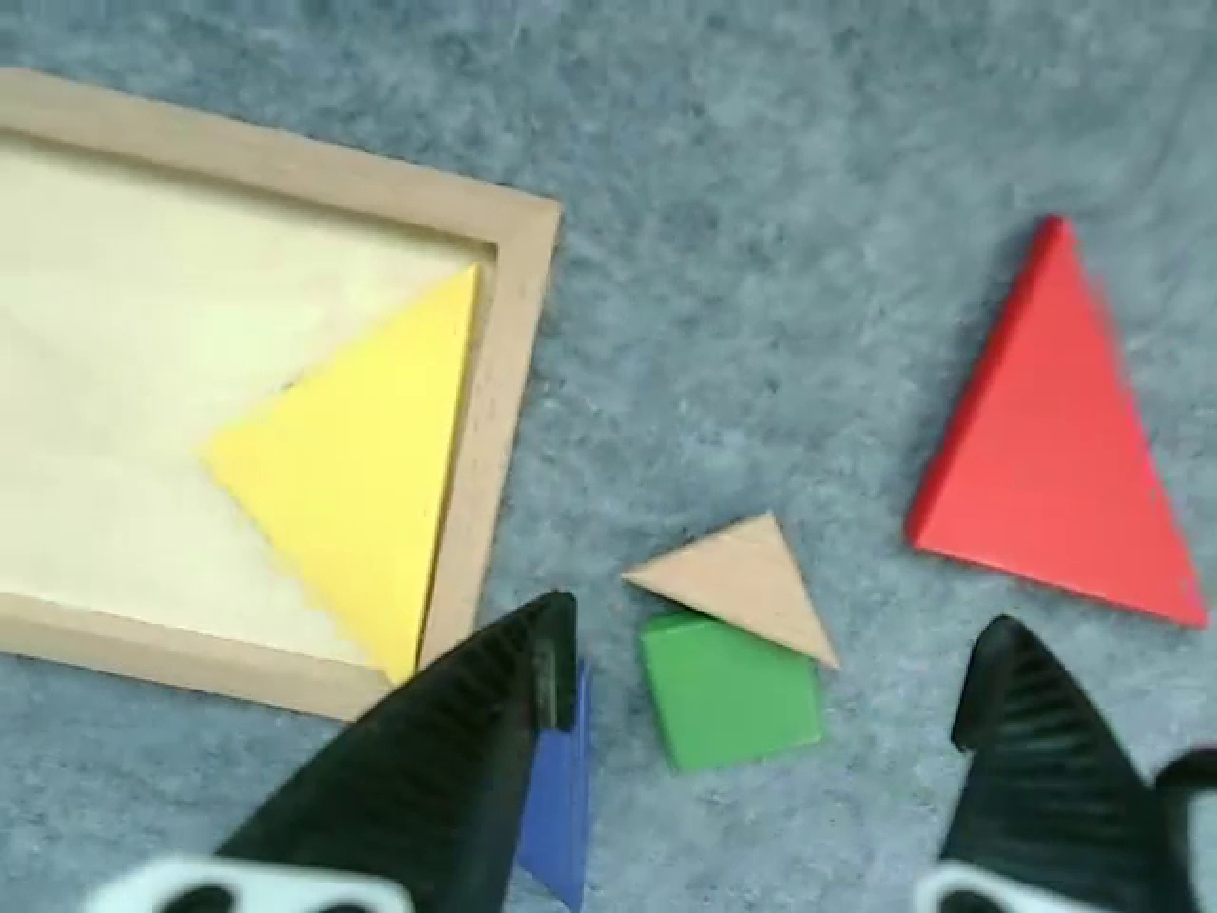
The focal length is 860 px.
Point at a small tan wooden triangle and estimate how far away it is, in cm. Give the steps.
Location: (742, 581)
Edges: (728, 623), (773, 518)
Size in pixels = √((773 − 728)² + (623 − 518)²) = 114 px
Physical size ≈ 2.4 cm
Distance = focal length × physical size / size in pixels = 860 × 2.4 / 114 = 18.1 cm
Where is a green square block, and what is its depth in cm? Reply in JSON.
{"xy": [727, 691], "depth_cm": 18.8}
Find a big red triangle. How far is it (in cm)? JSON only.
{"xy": [1056, 459], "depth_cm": 17.1}
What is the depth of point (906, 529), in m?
0.181
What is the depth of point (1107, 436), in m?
0.169
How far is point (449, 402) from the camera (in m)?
0.168
